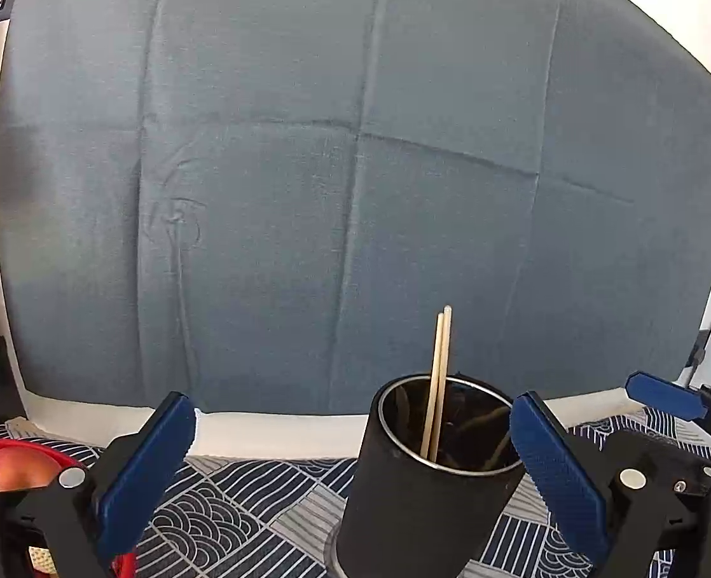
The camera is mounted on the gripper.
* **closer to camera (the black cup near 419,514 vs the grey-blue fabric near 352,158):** The black cup.
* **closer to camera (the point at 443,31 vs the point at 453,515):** The point at 453,515.
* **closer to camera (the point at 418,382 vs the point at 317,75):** The point at 418,382.
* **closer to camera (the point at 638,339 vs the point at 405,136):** The point at 405,136.
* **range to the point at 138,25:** 25.1 centimetres.
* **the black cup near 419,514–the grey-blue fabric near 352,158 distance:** 28.7 centimetres.
